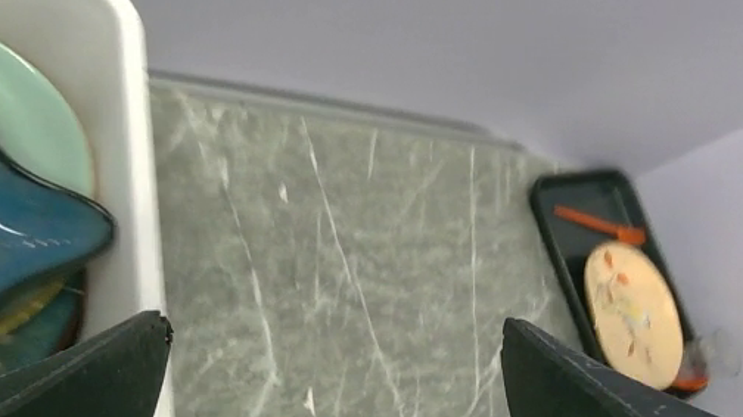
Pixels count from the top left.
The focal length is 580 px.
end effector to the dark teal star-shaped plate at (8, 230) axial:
11.3 cm
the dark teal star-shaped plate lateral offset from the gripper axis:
left 17.3 cm
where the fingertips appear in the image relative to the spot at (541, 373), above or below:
above
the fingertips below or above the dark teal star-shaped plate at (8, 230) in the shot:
below
